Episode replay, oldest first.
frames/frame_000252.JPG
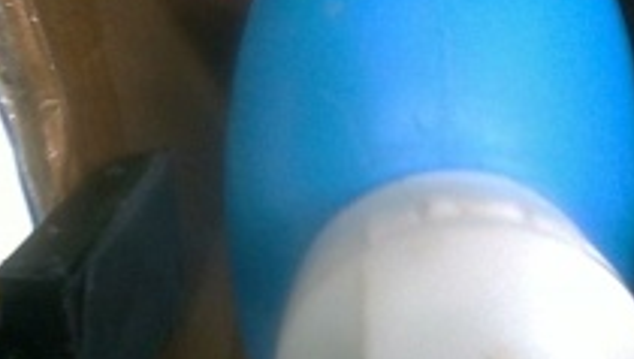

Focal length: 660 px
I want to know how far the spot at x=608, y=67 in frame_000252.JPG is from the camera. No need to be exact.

3 inches.

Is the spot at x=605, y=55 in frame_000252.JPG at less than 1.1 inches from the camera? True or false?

False.

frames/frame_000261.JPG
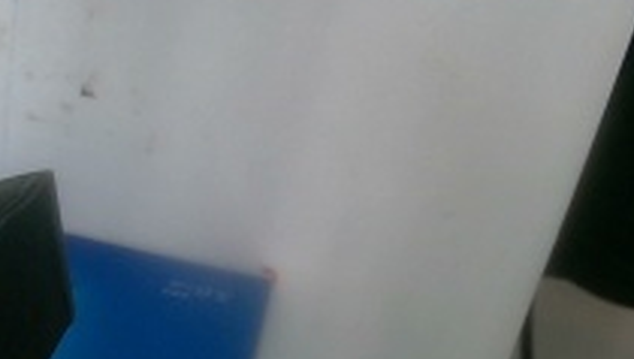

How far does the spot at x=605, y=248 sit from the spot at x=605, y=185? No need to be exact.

2 inches.

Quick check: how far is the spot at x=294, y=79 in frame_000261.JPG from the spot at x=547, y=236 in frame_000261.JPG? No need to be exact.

6 inches.

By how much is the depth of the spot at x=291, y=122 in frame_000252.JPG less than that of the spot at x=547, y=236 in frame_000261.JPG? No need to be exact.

11 inches.

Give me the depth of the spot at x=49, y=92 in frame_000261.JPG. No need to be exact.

13 inches.

